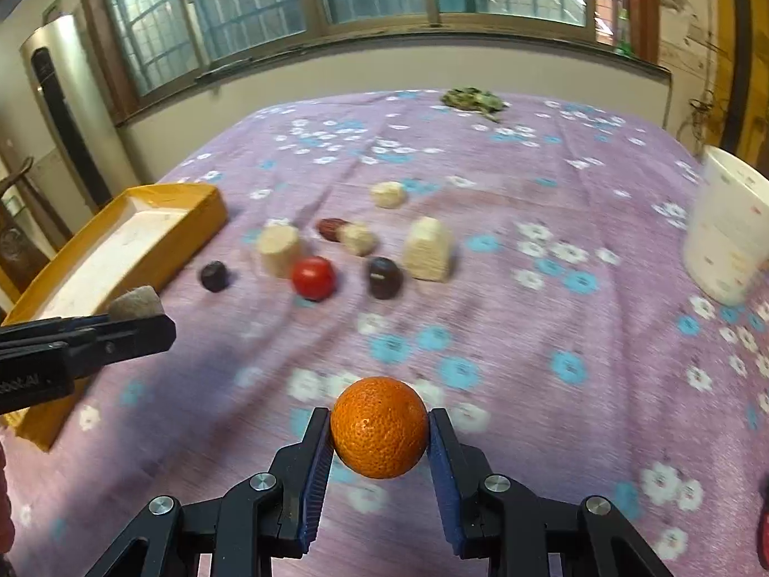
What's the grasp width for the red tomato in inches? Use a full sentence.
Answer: The real-world width of the red tomato is close to 1.2 inches.
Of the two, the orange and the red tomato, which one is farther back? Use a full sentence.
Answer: In terms of distance to the camera, between the orange and the red tomato the larger belongs to the red tomato.
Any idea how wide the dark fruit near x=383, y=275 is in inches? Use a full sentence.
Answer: The breadth of the dark fruit near x=383, y=275 is about 0.9 inches.
